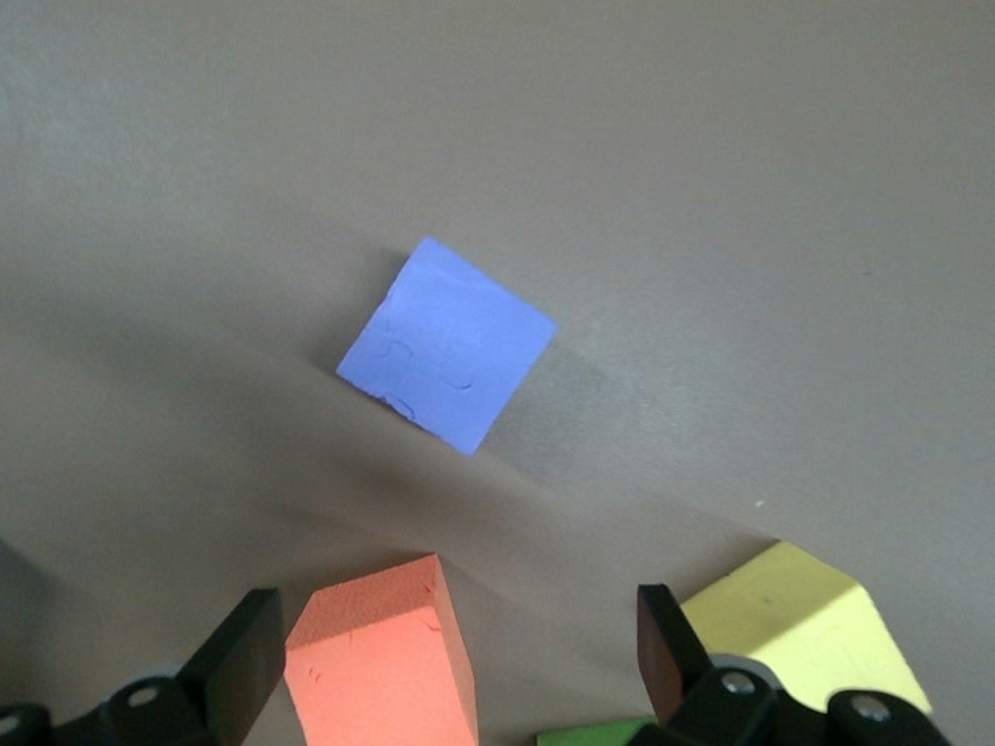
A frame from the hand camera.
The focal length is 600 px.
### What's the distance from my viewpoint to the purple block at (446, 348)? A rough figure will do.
22 centimeters

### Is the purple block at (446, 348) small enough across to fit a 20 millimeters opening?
nope

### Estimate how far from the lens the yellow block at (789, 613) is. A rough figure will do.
24 centimeters

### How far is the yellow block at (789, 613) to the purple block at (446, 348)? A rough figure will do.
17 centimeters

